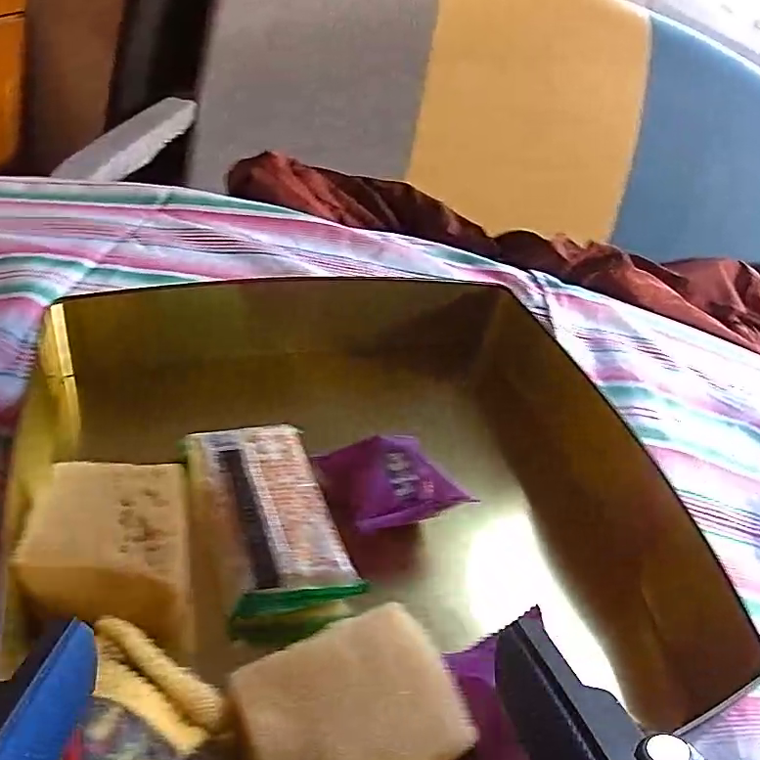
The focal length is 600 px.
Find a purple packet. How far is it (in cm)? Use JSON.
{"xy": [389, 483], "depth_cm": 25.1}
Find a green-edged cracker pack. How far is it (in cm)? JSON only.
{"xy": [273, 528], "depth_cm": 23.7}
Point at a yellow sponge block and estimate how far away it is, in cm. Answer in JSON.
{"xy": [111, 547], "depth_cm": 20.6}
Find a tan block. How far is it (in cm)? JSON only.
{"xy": [352, 714], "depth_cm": 16.6}
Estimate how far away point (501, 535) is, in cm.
27.8
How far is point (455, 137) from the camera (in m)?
0.865
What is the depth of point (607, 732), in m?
0.073
